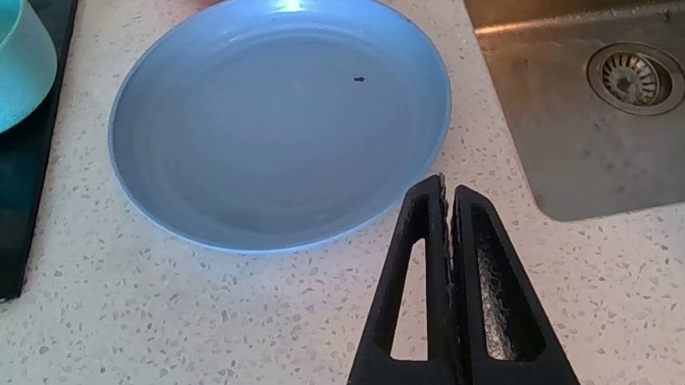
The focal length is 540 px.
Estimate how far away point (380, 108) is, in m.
0.344
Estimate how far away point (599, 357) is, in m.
0.270
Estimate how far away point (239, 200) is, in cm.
31.5
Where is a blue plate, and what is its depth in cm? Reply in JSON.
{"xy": [280, 114], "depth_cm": 34.6}
